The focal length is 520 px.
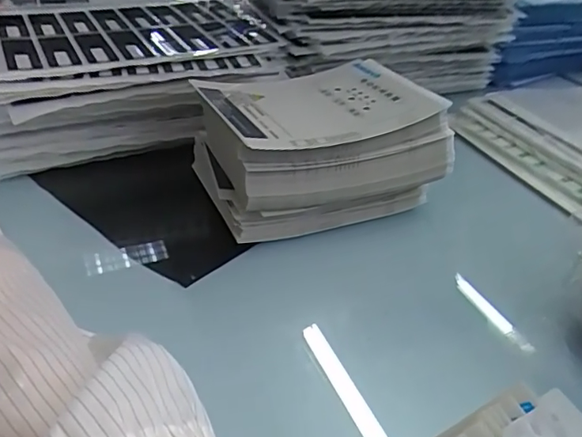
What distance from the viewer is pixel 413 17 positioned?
58.4 cm

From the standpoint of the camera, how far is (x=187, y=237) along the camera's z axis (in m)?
0.579

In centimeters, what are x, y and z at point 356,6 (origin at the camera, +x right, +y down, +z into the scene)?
(7.1, -23.1, 57.1)

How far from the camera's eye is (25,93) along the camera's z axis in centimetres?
43.3

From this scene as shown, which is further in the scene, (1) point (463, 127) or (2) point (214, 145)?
(1) point (463, 127)

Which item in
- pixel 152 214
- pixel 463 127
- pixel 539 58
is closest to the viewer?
pixel 152 214

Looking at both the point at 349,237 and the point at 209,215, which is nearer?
the point at 349,237

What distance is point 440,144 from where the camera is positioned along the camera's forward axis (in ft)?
1.414

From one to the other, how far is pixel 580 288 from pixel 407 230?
15.2cm

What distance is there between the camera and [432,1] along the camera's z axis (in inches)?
22.63

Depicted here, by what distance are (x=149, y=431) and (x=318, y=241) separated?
0.829 ft

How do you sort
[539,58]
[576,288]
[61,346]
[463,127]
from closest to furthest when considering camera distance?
[61,346] → [576,288] → [463,127] → [539,58]

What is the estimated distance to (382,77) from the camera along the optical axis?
46.9 centimetres

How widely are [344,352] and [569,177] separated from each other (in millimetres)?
277

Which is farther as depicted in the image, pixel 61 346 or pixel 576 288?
pixel 576 288

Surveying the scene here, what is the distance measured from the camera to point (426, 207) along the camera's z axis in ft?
1.578

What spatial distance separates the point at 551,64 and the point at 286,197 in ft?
1.820

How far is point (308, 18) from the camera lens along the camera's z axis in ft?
1.848

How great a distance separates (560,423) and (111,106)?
0.434 m

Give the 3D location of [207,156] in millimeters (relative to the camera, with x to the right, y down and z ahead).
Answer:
(-78, -58, 486)

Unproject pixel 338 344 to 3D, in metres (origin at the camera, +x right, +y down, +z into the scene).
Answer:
(0.045, 0.120, 0.496)

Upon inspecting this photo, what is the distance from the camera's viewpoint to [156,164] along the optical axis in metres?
0.540

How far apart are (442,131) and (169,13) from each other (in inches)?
14.50
